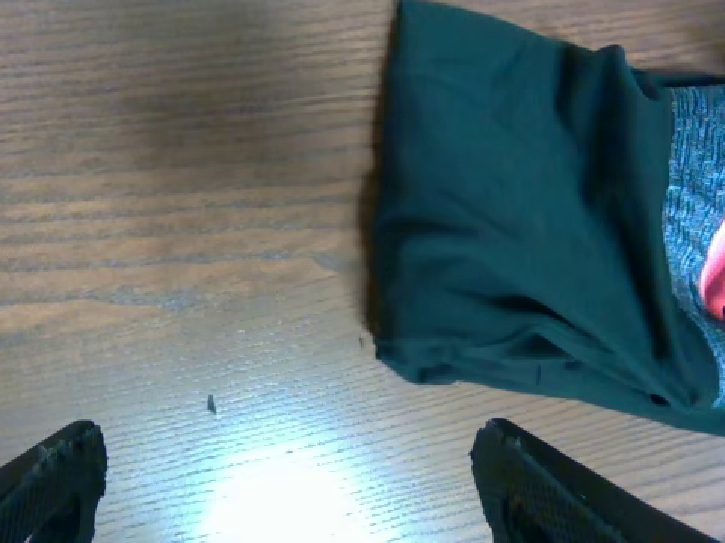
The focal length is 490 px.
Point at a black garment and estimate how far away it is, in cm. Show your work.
Position in the image: (527, 308)
Edges: (554, 393), (619, 46)
Size in the image = √((619 - 554)² + (393 - 46)²) = 353 px
Actual size ≈ 19.4 cm
Distance = focal length × actual size / size in the image = 490 × 19.4 / 353 = 26.9 cm
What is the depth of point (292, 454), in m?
0.24
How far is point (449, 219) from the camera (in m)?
0.25
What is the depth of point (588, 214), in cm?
26.2
